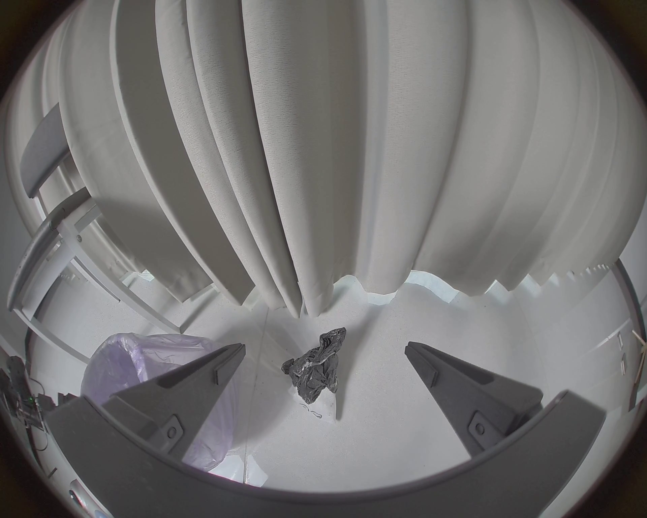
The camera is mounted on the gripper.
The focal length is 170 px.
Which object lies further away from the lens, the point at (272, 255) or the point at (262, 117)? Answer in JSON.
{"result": "point at (272, 255)"}

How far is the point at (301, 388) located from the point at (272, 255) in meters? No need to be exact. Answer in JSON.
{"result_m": 0.20}

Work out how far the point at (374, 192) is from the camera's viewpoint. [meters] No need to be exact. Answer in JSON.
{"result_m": 0.26}

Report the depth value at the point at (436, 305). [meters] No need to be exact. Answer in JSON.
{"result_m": 0.41}

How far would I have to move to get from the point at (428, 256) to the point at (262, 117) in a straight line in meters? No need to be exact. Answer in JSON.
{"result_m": 0.43}

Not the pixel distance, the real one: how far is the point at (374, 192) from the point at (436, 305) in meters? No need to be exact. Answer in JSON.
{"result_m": 0.35}

